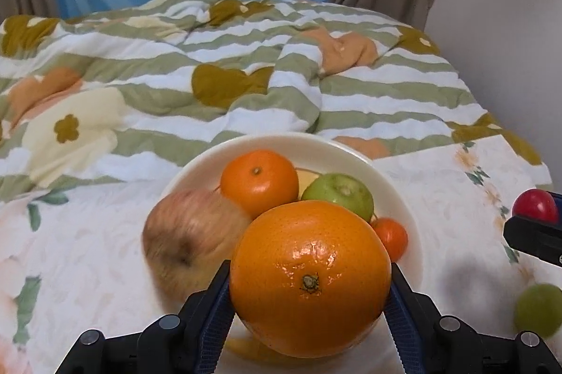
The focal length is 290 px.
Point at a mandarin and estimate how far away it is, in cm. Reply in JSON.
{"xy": [259, 183], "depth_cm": 19.1}
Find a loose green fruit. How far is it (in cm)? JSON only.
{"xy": [540, 316], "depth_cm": 17.1}
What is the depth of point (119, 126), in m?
0.487
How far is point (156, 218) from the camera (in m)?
0.138
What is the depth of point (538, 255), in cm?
10.2
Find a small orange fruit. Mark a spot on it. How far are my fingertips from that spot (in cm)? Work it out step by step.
Where the fingertips would meet: at (310, 267), depth ~ 13.1 cm
Small orange fruit: at (392, 237), depth ~ 19.6 cm
Forward = object depth - fingertip depth = 19.6 - 13.1 = 6.5 cm
Right of the fingertips ~ 5.7 cm
Down from the fingertips ~ -0.3 cm
Total distance = sqrt(forward**2 + right**2 + down**2) = sqrt(6.5**2 + 5.7**2 + (-0.3)**2) = 8.7 cm
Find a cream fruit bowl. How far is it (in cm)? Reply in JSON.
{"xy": [396, 199], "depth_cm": 22.3}
